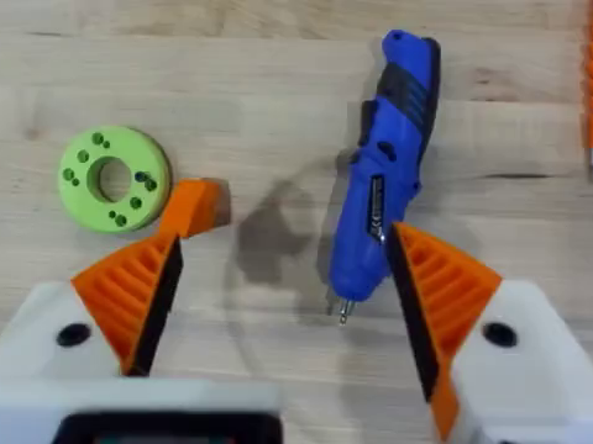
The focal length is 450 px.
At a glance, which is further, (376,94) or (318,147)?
(318,147)

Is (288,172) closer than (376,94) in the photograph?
No

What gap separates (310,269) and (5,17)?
1.110ft

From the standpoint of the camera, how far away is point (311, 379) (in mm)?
384

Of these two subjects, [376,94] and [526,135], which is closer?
[376,94]

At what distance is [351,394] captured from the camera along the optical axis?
1.259ft

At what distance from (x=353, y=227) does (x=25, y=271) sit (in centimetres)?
28.7

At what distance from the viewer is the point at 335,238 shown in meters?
0.343

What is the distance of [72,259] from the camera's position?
384 millimetres

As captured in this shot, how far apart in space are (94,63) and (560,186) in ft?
1.293

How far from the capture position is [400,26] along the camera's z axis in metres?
0.364

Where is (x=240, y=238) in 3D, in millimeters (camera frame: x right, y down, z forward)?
(-48, 14, 378)

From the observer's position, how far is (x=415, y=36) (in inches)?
13.02

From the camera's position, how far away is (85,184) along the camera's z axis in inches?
14.10

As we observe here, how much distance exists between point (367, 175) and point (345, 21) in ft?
0.437

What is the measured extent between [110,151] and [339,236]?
0.194 m

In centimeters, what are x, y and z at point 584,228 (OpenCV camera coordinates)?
(22.8, 0.5, 37.0)

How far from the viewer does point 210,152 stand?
14.72 inches

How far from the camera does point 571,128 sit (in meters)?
0.365

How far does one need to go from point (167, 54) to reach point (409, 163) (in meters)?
0.216

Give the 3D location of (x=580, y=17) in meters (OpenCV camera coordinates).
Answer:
(0.220, -0.159, 0.360)
